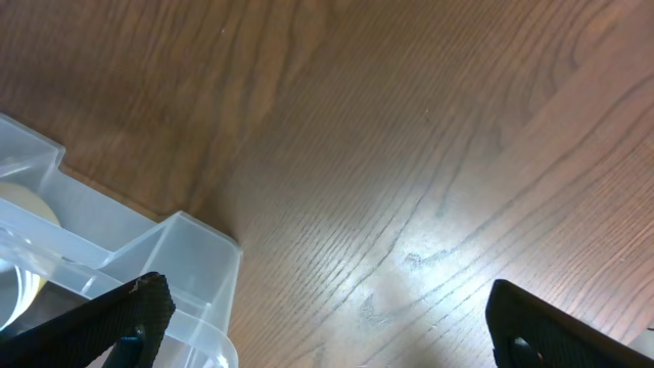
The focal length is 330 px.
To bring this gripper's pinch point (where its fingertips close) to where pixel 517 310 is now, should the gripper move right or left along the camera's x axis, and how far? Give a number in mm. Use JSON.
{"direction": "right", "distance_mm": 48}

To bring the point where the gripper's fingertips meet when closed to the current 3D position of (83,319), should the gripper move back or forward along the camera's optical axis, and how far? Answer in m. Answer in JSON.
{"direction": "back", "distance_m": 0.030}

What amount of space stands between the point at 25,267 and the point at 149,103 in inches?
5.80

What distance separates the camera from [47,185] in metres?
0.278

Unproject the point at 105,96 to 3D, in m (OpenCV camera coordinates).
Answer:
(-0.173, -0.068, 0.261)

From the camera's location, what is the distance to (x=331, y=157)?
0.283 m

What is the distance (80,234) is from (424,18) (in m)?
0.344

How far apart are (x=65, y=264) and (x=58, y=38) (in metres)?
0.186

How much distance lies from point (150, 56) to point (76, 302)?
0.239 m

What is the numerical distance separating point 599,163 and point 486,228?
11.4cm

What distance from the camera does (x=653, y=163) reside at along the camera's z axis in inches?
11.69

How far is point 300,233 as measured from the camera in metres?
0.302

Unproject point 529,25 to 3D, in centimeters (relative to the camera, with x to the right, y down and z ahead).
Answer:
(16.3, -12.5, 26.0)

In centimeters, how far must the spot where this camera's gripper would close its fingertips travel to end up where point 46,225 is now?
17.0

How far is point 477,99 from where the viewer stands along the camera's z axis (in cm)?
27.5

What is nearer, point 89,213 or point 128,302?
point 128,302

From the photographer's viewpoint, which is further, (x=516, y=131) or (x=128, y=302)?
(x=516, y=131)

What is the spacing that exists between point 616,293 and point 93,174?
1.678 ft

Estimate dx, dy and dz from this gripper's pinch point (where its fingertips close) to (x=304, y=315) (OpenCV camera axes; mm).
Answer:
(-20, 96, 233)

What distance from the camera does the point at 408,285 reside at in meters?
0.323

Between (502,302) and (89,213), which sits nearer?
(502,302)

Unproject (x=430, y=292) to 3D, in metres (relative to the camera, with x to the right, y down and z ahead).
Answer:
(0.105, 0.109, 0.326)

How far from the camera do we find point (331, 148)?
0.281m

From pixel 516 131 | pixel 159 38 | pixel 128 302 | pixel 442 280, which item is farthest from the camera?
pixel 442 280

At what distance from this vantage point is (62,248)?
0.560ft

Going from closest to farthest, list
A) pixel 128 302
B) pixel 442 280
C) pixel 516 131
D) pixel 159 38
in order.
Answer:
pixel 128 302 < pixel 159 38 < pixel 516 131 < pixel 442 280

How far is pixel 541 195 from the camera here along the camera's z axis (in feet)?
0.990
